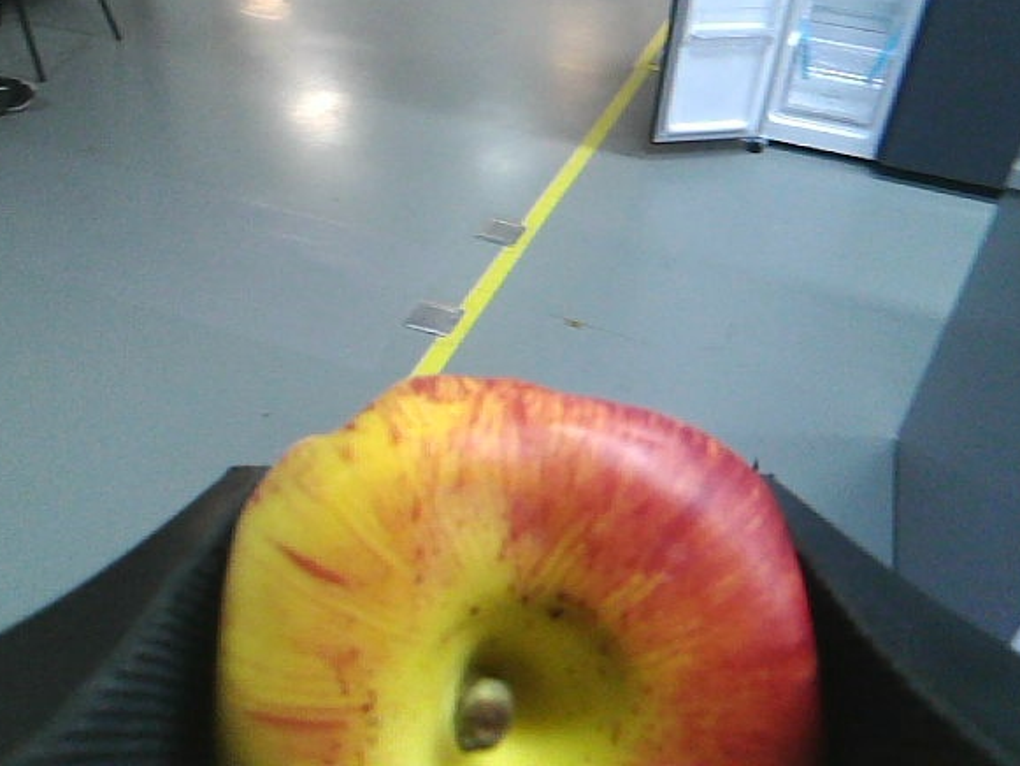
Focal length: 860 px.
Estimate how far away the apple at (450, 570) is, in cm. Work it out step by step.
True size ≈ 5.9 cm
Endpoints: (229, 570), (799, 570)
Apparent size = 799 - 229 = 570 px
Depth = focal length · true size / apparent size = 860 · 5.9 / 570 = 8.9 cm
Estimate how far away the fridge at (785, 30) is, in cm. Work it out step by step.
True size ≈ 73.6 cm
Endpoints: (672, 22), (912, 40)
Apparent size = √((912 - 672)² + (40 - 22)²) = 241 px
Depth = focal length · true size / apparent size = 860 · 73.6 / 241 = 262.6 cm
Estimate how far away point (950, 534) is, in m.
1.280
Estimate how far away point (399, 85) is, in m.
3.156
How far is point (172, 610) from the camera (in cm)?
8.2
